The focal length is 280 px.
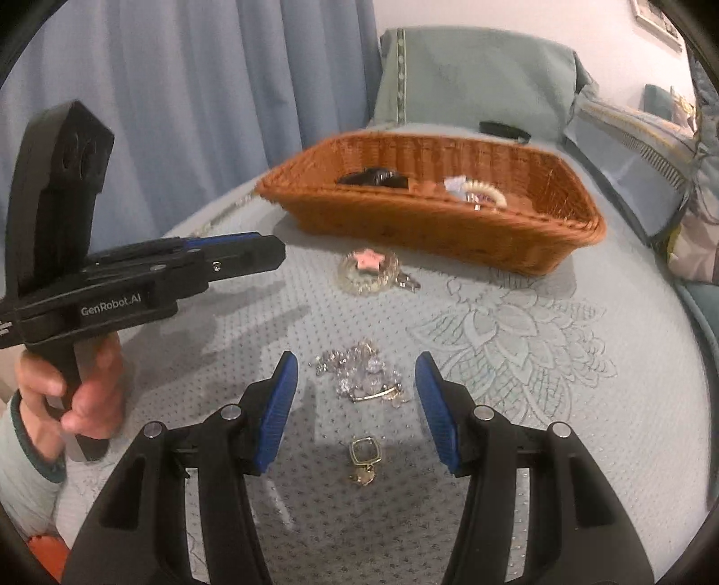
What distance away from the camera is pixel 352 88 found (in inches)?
34.15

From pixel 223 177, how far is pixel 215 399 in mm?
616

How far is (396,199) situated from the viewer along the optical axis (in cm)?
16.8

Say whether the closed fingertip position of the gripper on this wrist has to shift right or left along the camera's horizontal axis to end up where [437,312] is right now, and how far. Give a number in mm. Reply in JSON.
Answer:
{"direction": "right", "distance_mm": 50}

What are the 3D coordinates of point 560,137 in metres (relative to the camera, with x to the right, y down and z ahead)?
(0.709, -0.542, 0.661)

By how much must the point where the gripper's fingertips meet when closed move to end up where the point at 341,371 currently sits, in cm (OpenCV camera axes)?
(-1.1, 0.7, 2.1)

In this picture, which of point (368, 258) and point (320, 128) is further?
point (320, 128)

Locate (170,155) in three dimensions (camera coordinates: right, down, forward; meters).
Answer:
(-0.377, -0.272, 0.409)

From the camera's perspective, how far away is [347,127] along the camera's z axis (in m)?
0.89

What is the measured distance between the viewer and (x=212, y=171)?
0.52 m

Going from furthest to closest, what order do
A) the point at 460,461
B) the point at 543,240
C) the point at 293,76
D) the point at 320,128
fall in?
the point at 320,128
the point at 293,76
the point at 543,240
the point at 460,461

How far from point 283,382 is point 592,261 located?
0.918 ft

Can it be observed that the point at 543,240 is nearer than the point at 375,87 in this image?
Yes

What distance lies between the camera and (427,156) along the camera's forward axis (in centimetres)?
29.9

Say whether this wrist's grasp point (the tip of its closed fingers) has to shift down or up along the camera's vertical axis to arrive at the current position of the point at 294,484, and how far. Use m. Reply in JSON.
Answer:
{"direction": "down", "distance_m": 0.054}

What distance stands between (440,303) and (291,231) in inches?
6.66

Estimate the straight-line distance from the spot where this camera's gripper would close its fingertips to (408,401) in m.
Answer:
0.03

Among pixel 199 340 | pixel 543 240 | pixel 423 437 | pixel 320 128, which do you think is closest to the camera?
pixel 423 437

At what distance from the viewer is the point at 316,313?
0.19 metres

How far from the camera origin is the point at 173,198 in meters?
0.46

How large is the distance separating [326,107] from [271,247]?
32.28 inches

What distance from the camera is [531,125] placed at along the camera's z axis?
0.70 m

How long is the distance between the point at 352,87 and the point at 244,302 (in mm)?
1051

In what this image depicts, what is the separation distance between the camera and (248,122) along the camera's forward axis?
53.7cm

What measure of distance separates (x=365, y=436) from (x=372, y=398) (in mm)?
21

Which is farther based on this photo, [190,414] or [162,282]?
[190,414]

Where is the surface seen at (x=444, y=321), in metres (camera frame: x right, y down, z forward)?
(0.054, 0.018, 0.168)
